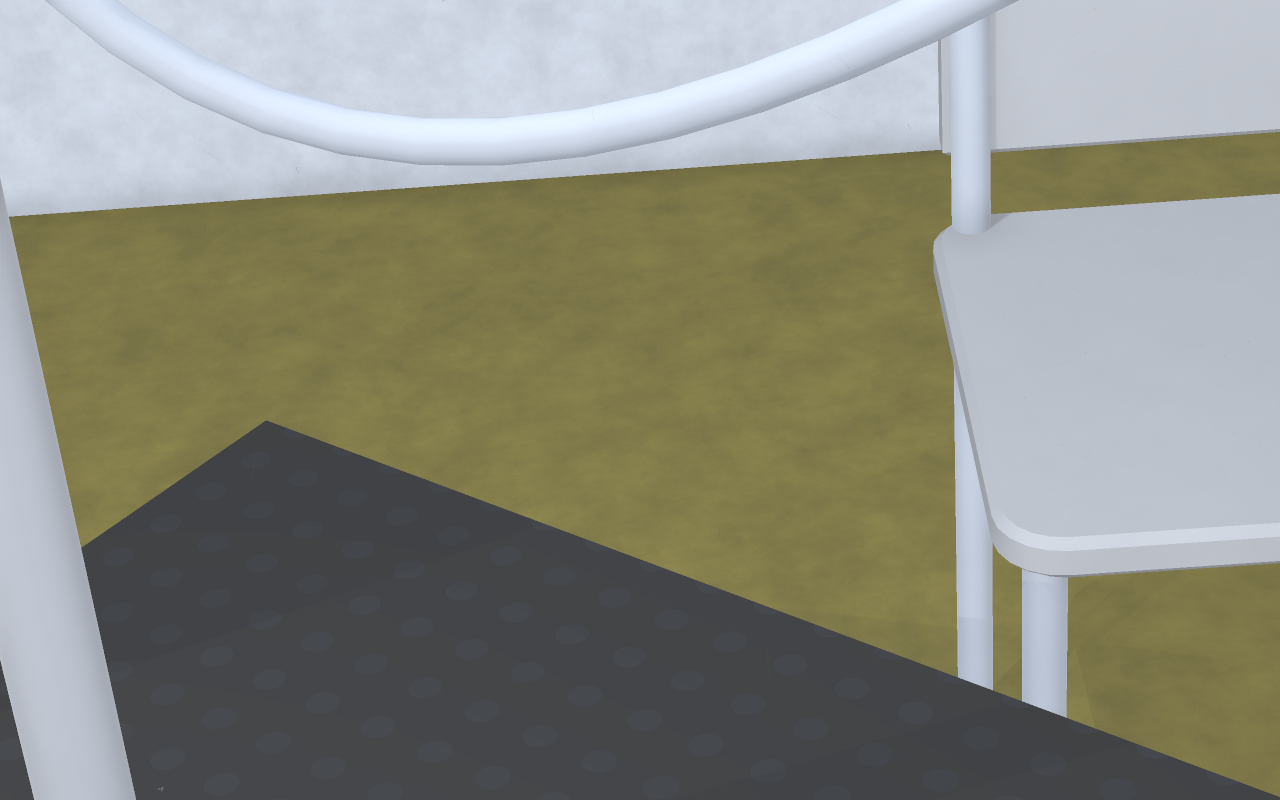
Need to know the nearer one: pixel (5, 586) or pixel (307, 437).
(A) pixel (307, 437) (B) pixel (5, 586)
(B) pixel (5, 586)
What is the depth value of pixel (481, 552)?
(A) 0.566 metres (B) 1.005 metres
(B) 1.005 metres
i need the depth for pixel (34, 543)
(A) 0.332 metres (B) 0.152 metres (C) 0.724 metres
(C) 0.724 metres
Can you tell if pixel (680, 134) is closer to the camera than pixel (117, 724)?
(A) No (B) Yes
(B) Yes
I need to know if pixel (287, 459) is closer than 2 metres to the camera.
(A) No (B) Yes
(B) Yes
